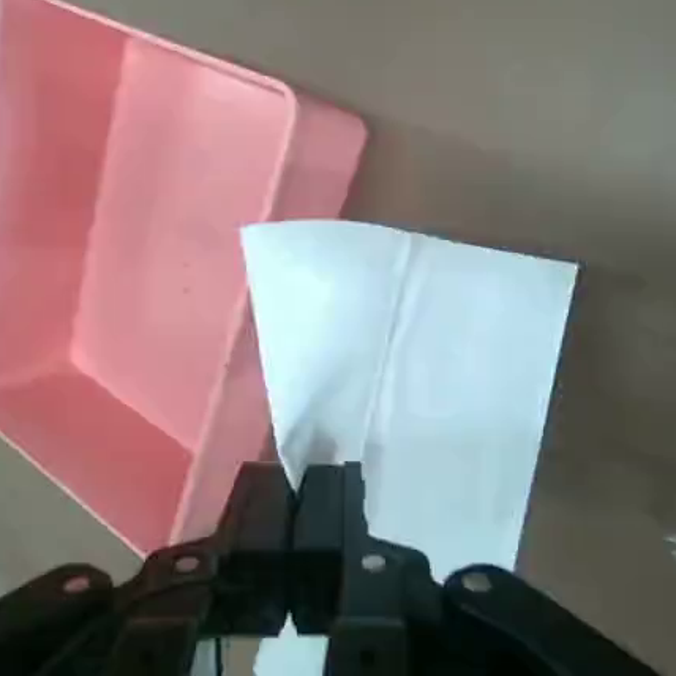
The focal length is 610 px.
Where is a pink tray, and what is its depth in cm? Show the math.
Position in the image: (133, 147)
Endpoints: (45, 471), (187, 49)
Size in the image = sqrt((187 - 45)**2 + (471 - 49)**2) = 445 px
Physical size ~ 32.9 cm
Depth = focal length * physical size / size in the image = 610 * 32.9 / 445 = 45.1 cm
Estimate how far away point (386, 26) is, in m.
0.372
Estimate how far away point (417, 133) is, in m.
0.374
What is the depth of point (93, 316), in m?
0.543
